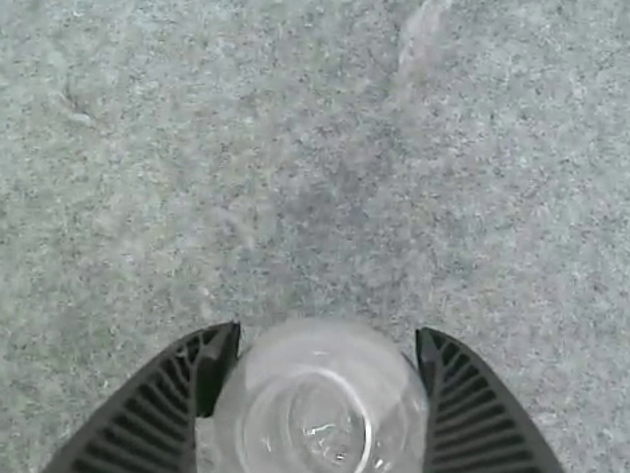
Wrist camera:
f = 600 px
How far off is point (497, 111) from whoever took this picture? No need to be exact.
300mm
Camera distance of point (371, 385)? No need to be exact.
125mm
Depth to point (131, 99), please. No need to be exact.
293mm
Could you estimate how far point (23, 334) is from the camera? No need to be exact.
251mm
What depth would a depth sensor at the camera report for point (234, 167)? No need to be exact.
283mm
Depth reading at point (523, 230)? No need to be exact.
278mm
